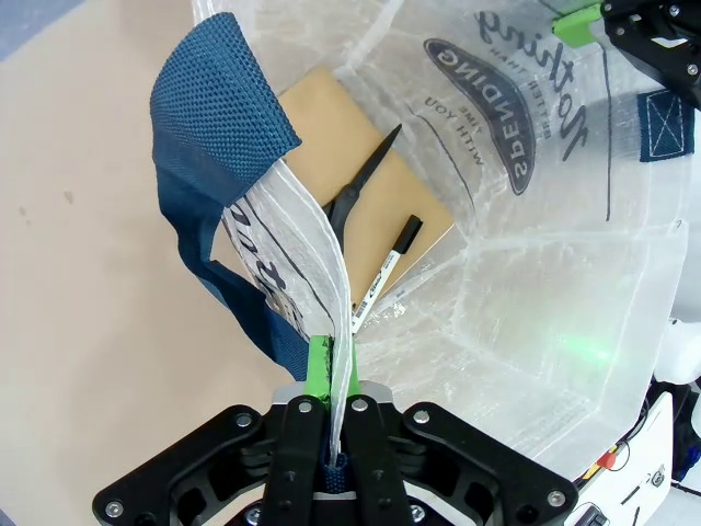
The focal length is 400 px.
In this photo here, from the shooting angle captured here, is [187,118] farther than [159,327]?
No

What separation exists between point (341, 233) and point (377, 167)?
0.256 ft

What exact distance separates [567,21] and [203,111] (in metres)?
0.196

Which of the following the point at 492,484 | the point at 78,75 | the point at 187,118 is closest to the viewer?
the point at 492,484

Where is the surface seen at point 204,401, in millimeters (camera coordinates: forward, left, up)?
(369, 148, -135)

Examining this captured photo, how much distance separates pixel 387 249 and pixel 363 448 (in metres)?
0.324

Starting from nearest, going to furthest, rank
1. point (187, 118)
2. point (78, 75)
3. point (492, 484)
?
1. point (492, 484)
2. point (187, 118)
3. point (78, 75)

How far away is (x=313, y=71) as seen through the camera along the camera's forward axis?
365mm

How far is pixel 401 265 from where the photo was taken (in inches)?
16.28

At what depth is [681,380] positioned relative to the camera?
49.1 cm

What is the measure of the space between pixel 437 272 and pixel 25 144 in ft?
1.511

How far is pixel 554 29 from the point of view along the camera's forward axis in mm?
179

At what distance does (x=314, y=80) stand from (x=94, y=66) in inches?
9.04

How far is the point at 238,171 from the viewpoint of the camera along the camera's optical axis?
0.390 feet

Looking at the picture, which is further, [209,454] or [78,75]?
[78,75]

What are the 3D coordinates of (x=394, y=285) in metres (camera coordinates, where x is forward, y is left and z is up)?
(0.415, -0.047, -0.018)

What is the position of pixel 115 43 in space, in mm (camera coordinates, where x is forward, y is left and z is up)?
(303, 235, 226)

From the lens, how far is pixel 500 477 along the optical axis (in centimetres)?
8.1

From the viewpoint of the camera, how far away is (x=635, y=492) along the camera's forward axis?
27.29 inches

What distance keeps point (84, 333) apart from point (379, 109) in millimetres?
377

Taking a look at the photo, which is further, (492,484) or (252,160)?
(252,160)

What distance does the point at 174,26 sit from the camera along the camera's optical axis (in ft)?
1.044

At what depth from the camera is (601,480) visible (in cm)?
63.0
